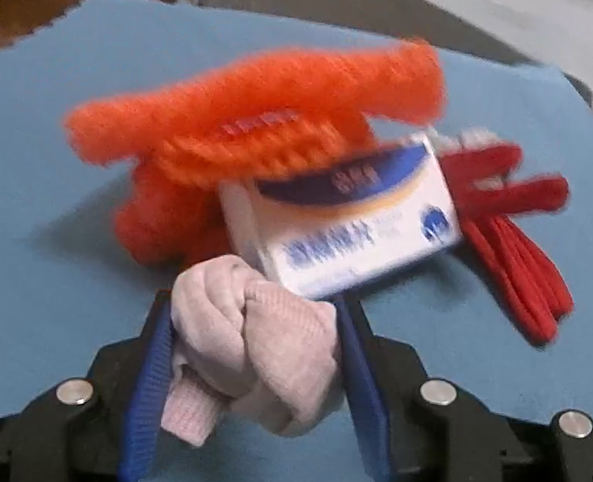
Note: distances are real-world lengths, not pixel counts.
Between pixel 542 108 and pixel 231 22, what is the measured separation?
1.060 ft

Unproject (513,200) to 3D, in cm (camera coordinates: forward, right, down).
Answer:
(19.5, 9.7, -1.6)

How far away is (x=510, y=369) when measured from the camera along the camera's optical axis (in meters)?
0.195

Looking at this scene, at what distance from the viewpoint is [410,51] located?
13.5 cm

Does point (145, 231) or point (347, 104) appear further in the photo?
point (145, 231)

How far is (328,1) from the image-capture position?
1.146m

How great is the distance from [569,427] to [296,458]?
111 millimetres

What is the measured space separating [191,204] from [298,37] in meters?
0.313

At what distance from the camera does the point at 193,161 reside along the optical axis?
0.491 ft

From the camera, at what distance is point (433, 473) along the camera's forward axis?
6.9cm

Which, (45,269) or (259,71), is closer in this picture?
(259,71)

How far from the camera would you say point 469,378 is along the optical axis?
0.628ft

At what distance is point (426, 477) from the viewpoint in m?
0.069

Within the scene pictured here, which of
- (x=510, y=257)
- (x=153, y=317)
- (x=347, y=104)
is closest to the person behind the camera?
(x=153, y=317)

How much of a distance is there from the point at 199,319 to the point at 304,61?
0.084m

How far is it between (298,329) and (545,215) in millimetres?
238

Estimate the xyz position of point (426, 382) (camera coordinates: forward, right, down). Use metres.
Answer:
(0.088, 0.026, 0.028)

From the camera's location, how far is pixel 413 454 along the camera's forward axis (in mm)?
72

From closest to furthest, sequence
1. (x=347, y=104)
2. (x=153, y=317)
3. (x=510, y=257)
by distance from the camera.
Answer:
(x=153, y=317)
(x=347, y=104)
(x=510, y=257)

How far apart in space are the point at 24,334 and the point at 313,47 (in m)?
0.353

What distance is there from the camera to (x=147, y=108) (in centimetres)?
14.9

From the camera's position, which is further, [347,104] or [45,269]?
[45,269]

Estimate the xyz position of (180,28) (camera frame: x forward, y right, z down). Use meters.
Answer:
(0.428, -0.114, -0.210)
